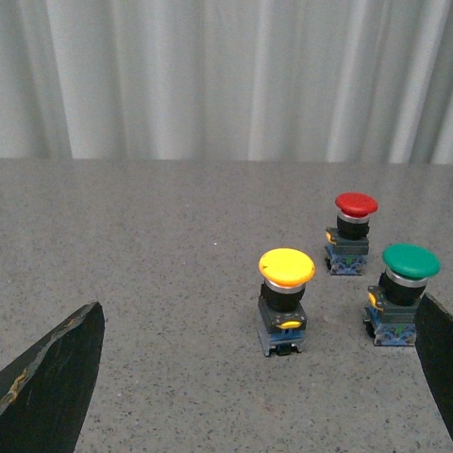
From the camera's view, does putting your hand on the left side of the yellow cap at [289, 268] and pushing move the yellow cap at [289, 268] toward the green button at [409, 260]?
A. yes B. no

A

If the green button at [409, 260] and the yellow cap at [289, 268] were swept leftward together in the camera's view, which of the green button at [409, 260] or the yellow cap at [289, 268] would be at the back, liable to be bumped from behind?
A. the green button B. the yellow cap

A

